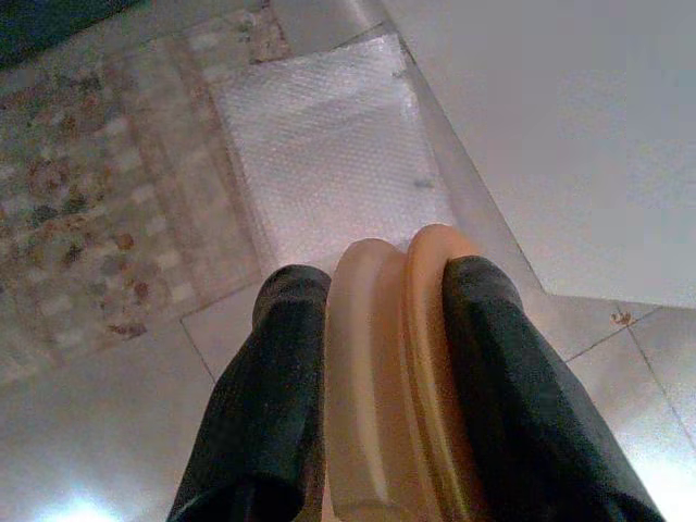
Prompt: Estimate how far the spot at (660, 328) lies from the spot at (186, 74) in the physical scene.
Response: 81.8 centimeters or so.

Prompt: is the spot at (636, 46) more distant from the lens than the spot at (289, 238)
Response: No.

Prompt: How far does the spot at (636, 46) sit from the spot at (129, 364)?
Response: Best guess: 69.5 centimeters.

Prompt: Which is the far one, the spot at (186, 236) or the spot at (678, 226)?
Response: The spot at (186, 236) sits farther back.

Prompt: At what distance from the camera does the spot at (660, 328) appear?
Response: That's 67.5 centimeters.

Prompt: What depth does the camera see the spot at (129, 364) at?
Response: The depth is 64.1 centimeters.

